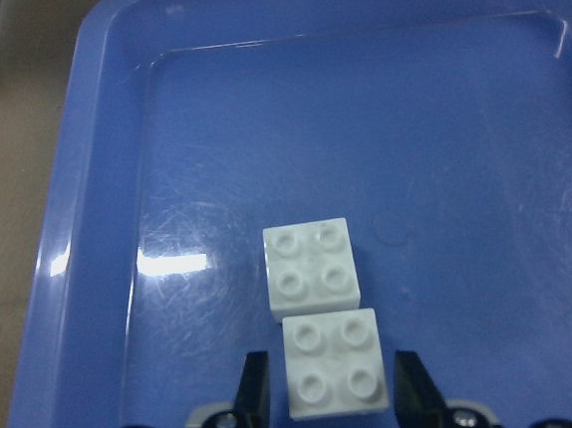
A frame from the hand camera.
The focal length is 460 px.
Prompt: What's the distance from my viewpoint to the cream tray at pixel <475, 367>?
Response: Not in this picture

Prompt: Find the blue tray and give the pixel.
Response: <494, 132>

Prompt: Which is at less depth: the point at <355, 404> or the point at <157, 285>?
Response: The point at <355, 404>

